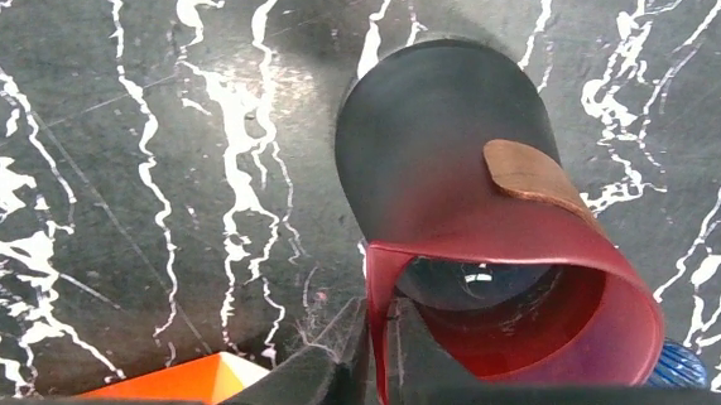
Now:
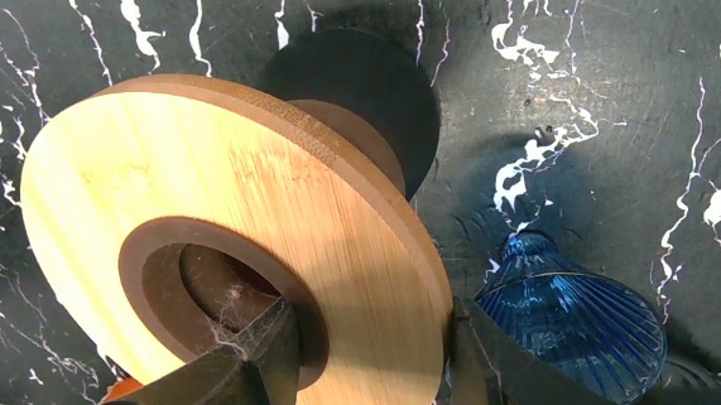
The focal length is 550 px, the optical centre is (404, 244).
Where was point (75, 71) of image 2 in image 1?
[69, 22]
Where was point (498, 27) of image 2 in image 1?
[592, 82]
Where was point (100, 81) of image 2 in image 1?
[104, 43]
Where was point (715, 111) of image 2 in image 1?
out of view
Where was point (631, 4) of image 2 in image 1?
[708, 87]
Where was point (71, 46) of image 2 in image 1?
out of view
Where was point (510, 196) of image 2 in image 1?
hidden
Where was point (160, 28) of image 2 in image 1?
out of view
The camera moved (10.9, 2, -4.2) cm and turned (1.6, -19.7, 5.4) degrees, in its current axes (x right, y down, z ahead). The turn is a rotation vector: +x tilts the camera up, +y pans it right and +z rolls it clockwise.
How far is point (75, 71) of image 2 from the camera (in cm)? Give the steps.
Same point in image 1: (69, 22)
Lens distortion: small
Without the rotation = (69, 22) rotated by (-1.6, 19.7, -5.4) degrees = (277, 87)
Disparity in x = 277 - 75 = 202 px
Pixels from centre = 277 - 404 = -127 px
Depth = (focal length · move right - pixels from centre · move ahead) / disparity = (550 · 10.9 - (-127) · (-4.2)) / 202 = (5995 - 533.4) / 202 = 5461.6 / 202 = 27.0 cm
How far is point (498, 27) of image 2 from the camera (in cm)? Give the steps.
Same point in image 1: (592, 82)
Lens distortion: small
Without the rotation = (592, 82) rotated by (-1.6, 19.7, -5.4) degrees = (818, 38)
Disparity in x = 818 - 498 = 320 px
Pixels from centre = 818 - 404 = 414 px
Depth = (focal length · move right - pixels from centre · move ahead) / disparity = (550 · 10.9 - 414 · (-4.2)) / 320 = (5995 - (-1738.8)) / 320 = 7733.8 / 320 = 24.2 cm
